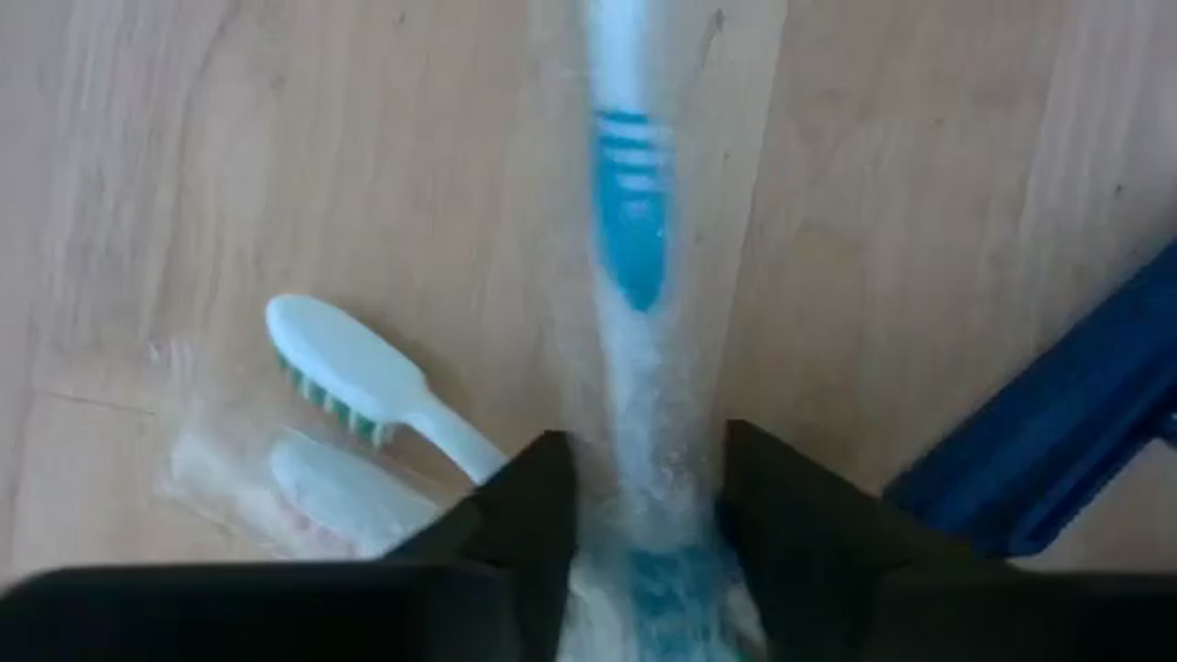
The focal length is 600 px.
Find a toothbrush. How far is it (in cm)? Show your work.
Pixel: (350, 370)
Opposite edges: (350, 431), (405, 357)
Apparent span = sqrt((405 - 350)^2 + (431 - 357)^2) = 92 px
Actual span: about 1.7 cm
Depth = focal length * actual span / apparent span = 600 * 1.7 / 92 = 11.1 cm
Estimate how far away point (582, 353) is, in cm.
11.0
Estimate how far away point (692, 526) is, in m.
0.10
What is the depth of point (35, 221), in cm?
11.7
